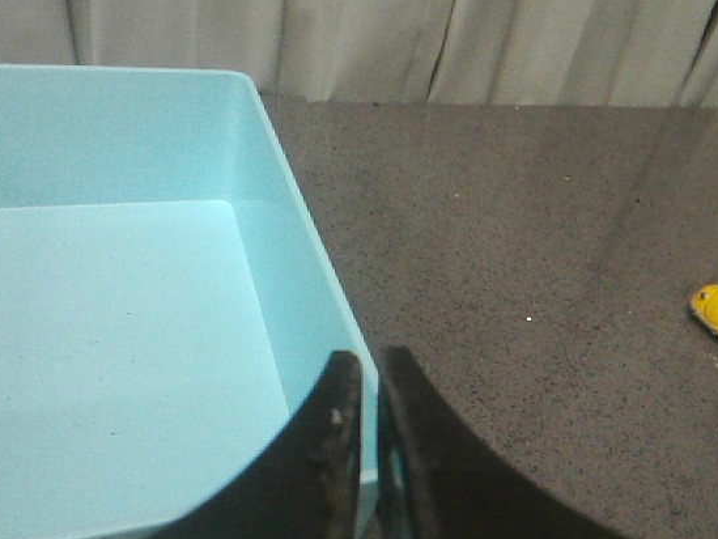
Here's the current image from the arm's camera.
- What depth would a depth sensor at the camera report for the spot at pixel (527,12), in m? Number only.
= 0.697
- the spot at pixel (712,18) further from lens than the spot at pixel (174,287)
Yes or no?
= Yes.
- Which lies at the greater depth: the spot at pixel (389,73) or the spot at pixel (249,186)?
= spot at pixel (389,73)
- what's the gap in depth from the spot at pixel (357,151) to the spot at pixel (479,67)
In m, please. Number only.
= 0.102
- How far is the spot at pixel (712,18) to the spot at pixel (174,287), in m? Number only.
= 0.711
- Straight-line distance, the spot at pixel (479,67) to the spot at pixel (389,73), in m? Number only.
= 0.107
